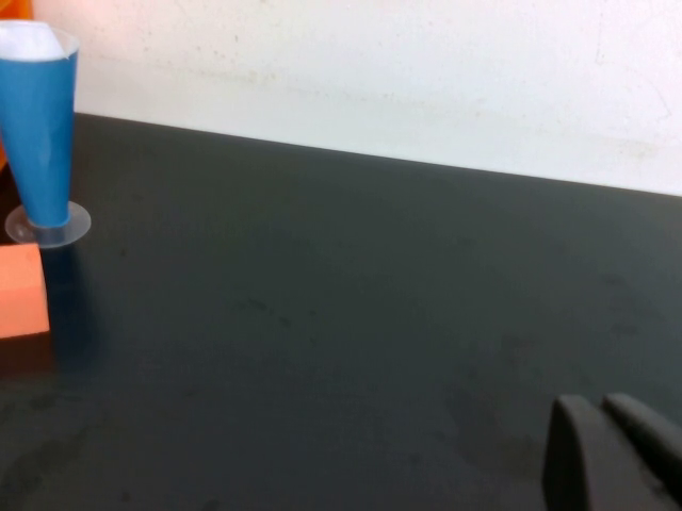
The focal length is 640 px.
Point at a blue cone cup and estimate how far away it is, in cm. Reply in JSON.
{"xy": [38, 79], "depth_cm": 35.9}
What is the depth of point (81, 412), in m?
0.343
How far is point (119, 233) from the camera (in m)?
0.455
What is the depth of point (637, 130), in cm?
59.7
